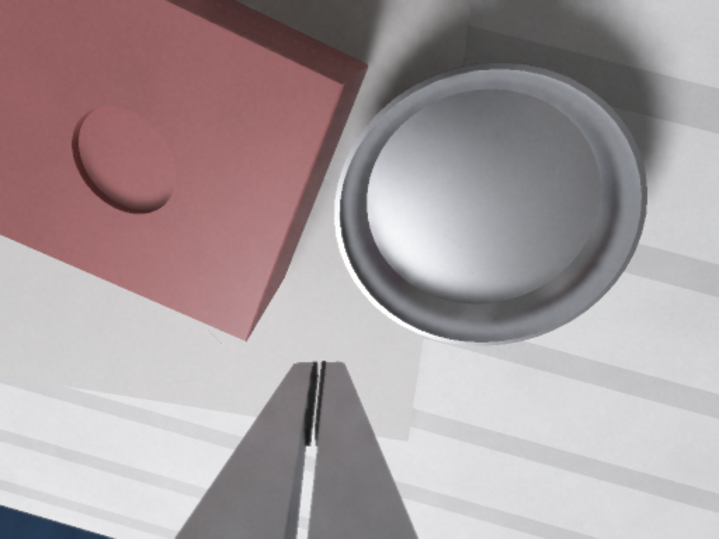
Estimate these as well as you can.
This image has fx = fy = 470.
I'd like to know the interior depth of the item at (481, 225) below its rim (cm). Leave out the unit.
1.6
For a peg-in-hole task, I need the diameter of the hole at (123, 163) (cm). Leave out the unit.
3.3
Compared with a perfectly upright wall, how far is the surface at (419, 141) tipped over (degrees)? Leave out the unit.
90
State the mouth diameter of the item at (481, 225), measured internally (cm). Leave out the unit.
9.7
